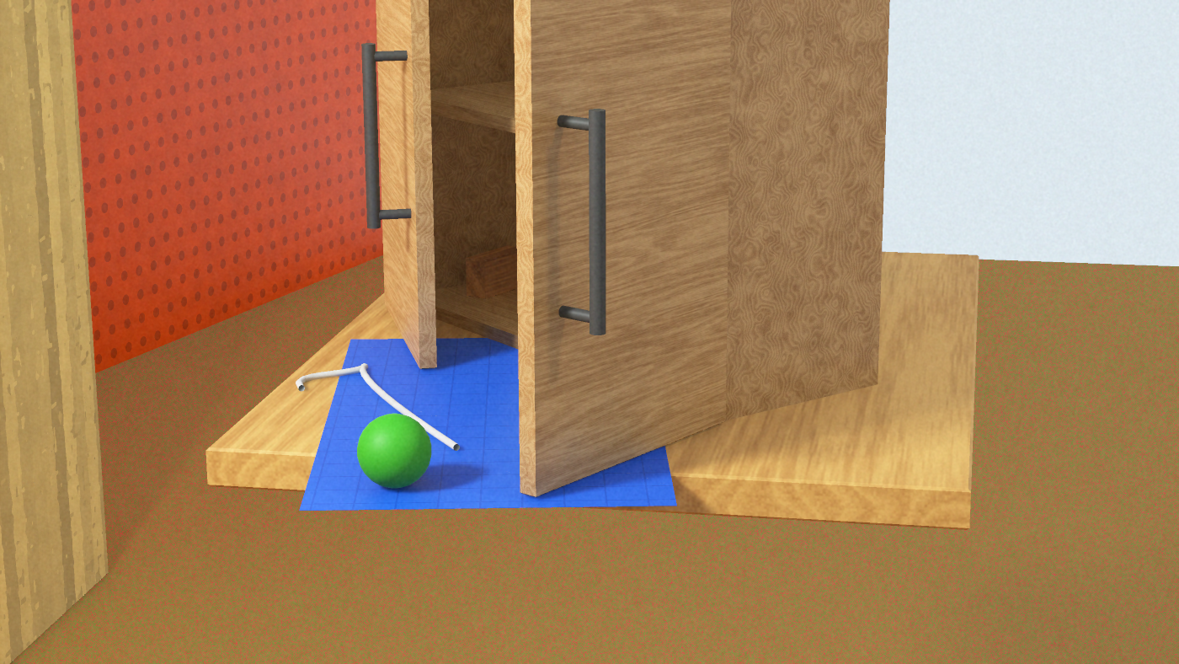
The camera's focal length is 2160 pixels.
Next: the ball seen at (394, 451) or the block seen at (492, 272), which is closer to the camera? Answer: ball
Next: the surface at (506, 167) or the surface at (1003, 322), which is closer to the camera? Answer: surface at (506, 167)
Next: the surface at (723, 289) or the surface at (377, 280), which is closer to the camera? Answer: surface at (723, 289)
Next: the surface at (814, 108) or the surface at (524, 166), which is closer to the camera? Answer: surface at (524, 166)
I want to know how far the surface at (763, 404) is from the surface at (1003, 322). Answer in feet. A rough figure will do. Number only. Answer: 13
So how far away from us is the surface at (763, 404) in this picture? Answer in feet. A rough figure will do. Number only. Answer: 5
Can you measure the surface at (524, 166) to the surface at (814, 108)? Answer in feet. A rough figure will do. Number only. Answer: 1
